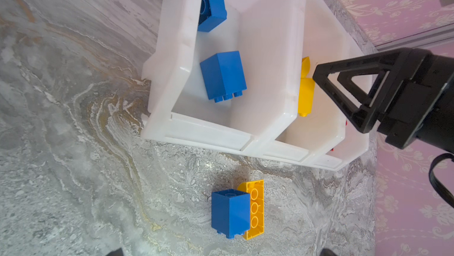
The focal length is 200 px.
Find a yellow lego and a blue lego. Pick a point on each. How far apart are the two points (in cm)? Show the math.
Yellow lego: pixel (253, 188), depth ≈ 24.9 cm
Blue lego: pixel (229, 201), depth ≈ 20.9 cm
Difference across the image ≈ 3.2 cm
Depth difference = 24.9 − 20.9 = 4.0 cm
Straight-line distance = √(difference across the image² + depth difference²) = √(3.2² + 4.0²) = 5.1 cm
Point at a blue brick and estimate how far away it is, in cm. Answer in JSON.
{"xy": [214, 12], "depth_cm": 19.3}
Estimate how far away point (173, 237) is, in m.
0.203
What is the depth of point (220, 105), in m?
0.237
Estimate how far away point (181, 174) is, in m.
0.208
